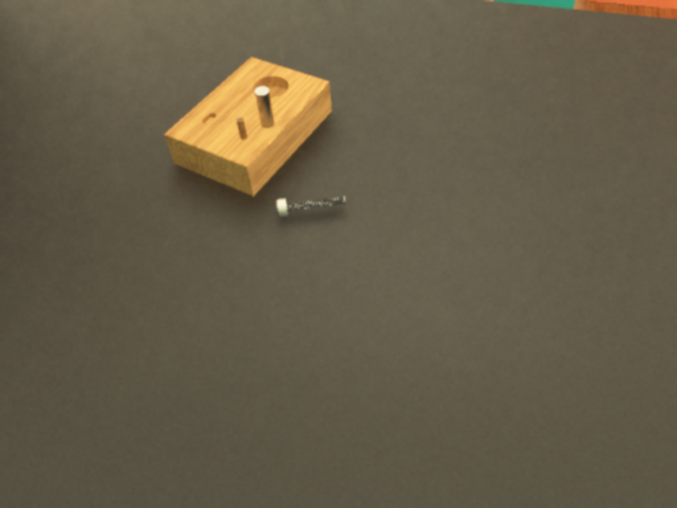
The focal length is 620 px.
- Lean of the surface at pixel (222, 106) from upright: 90 degrees
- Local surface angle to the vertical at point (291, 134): 0 degrees
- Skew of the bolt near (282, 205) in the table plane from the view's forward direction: 87 degrees
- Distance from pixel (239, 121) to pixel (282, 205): 63 mm
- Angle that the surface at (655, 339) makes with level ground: 0 degrees
